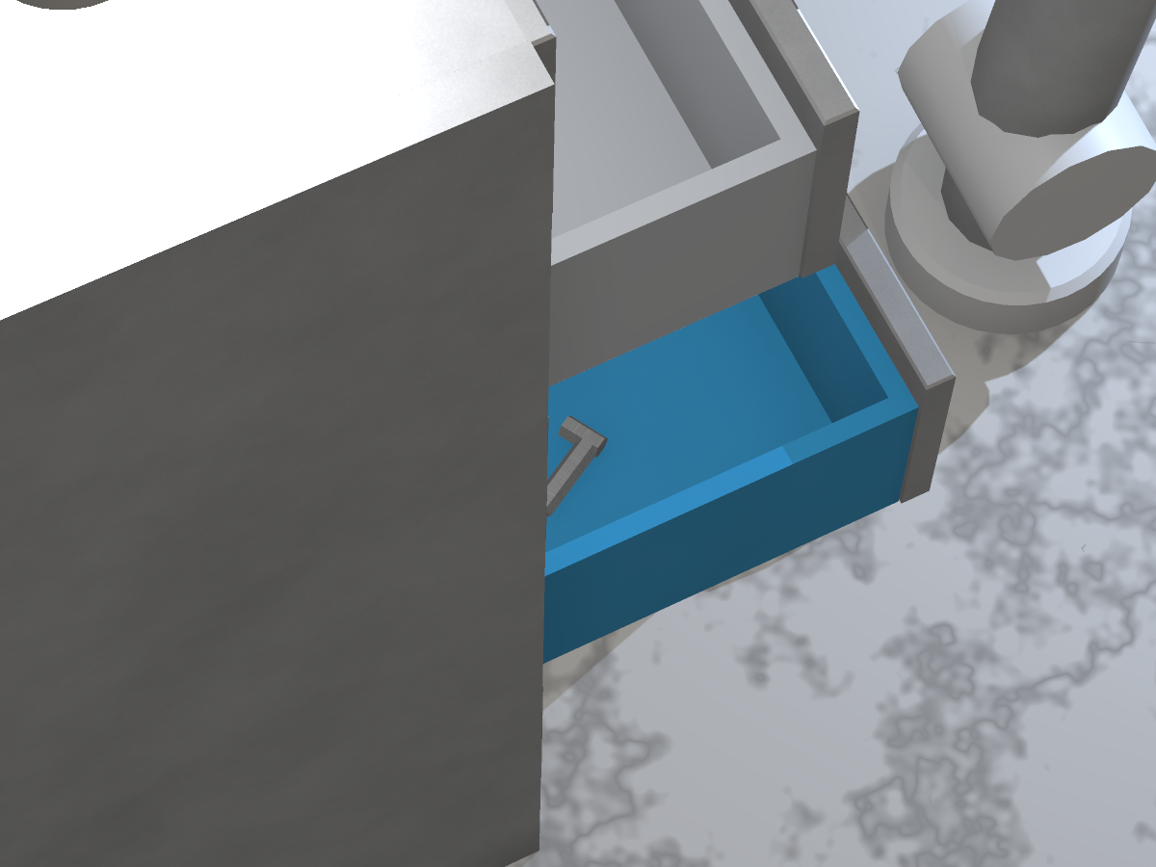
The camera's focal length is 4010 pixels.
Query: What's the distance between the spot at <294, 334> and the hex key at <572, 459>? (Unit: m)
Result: ~0.42 m
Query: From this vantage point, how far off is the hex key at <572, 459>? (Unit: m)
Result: ~1.50 m
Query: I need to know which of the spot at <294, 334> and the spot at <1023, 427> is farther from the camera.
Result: The spot at <1023, 427>
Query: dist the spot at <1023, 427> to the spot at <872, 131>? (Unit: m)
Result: ~0.15 m
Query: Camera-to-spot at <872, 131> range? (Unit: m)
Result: ~1.72 m
